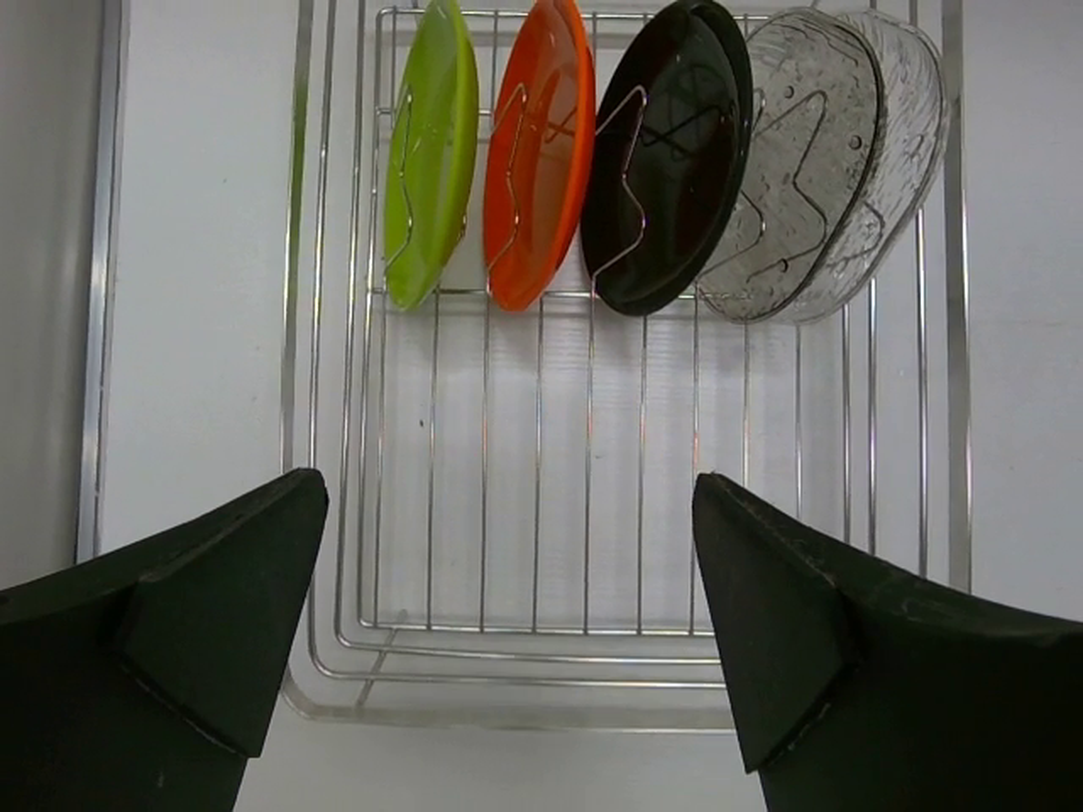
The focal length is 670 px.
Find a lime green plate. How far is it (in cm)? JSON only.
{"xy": [434, 136], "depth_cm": 30.0}
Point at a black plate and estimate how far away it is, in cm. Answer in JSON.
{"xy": [686, 58], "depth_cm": 30.2}
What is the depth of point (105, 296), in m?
0.413
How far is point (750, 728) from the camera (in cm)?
11.0
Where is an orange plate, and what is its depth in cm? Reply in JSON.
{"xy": [544, 126], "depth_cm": 30.9}
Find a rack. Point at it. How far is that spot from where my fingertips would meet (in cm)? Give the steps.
Where the fingertips would meet: pixel (504, 487), depth ≈ 14.9 cm
Rack: pixel (510, 457), depth ≈ 40.2 cm
Ahead = object depth - fingertip depth = 40.2 - 14.9 = 25.3 cm
Right of the fingertips ≈ -0.6 cm
Down from the fingertips ≈ 1.1 cm
Straight-line distance = √(ahead² + right² + down²) = √(25.3² + (-0.6)² + 1.1²) = 25.3 cm
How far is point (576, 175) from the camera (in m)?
0.269
